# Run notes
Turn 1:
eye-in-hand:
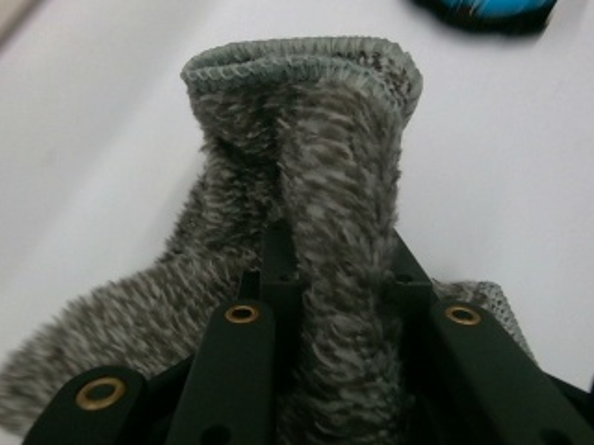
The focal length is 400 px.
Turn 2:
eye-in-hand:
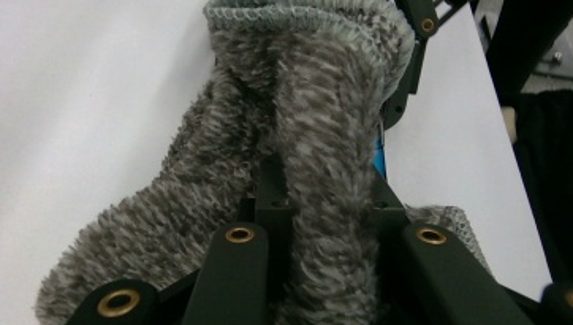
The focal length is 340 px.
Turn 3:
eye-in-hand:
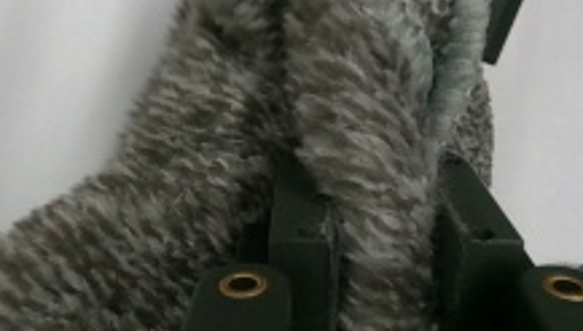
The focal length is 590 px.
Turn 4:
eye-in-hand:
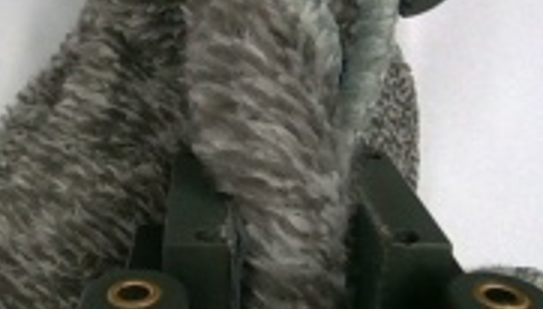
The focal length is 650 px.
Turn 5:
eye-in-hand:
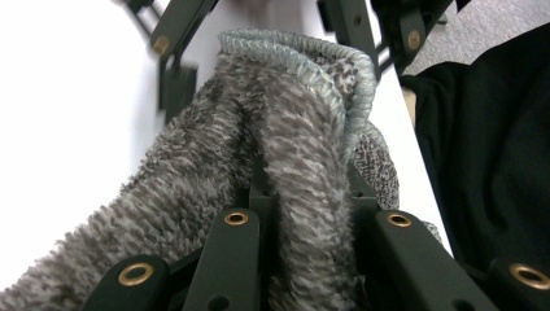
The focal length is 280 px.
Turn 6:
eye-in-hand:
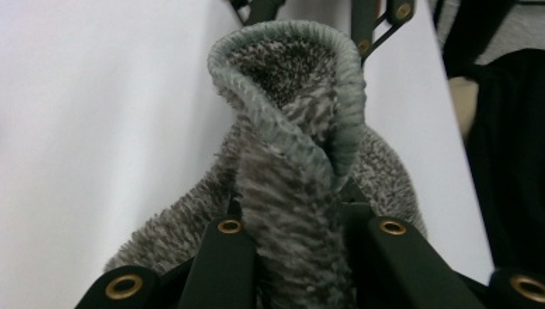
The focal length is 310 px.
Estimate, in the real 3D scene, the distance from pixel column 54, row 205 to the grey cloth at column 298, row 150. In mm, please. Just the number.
191
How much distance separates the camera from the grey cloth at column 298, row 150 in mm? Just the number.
71
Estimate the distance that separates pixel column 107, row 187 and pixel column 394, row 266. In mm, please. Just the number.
187
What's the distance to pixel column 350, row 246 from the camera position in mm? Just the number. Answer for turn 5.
76
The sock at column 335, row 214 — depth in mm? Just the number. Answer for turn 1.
75
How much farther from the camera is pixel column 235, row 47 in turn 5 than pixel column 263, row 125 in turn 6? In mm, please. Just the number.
22
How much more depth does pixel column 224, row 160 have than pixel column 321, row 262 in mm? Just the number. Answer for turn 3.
30
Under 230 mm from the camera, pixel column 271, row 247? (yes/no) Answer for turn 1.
Yes.
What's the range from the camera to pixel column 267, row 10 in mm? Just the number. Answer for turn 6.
150
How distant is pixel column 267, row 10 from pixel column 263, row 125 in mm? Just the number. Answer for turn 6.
101
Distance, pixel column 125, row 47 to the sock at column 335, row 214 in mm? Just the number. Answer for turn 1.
149
